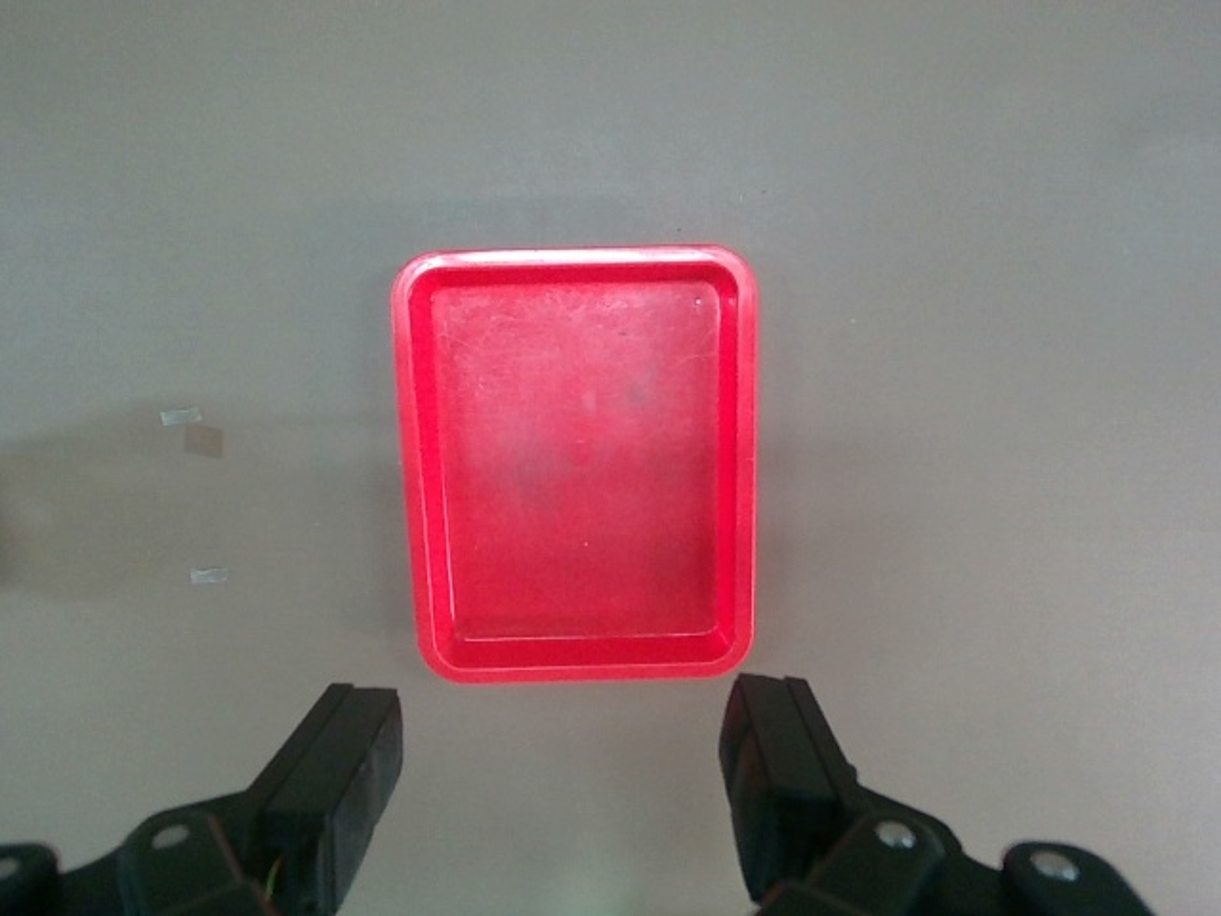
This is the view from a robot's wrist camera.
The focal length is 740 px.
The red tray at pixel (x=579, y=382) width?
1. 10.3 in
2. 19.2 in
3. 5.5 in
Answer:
1
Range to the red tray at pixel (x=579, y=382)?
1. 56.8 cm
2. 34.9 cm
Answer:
1
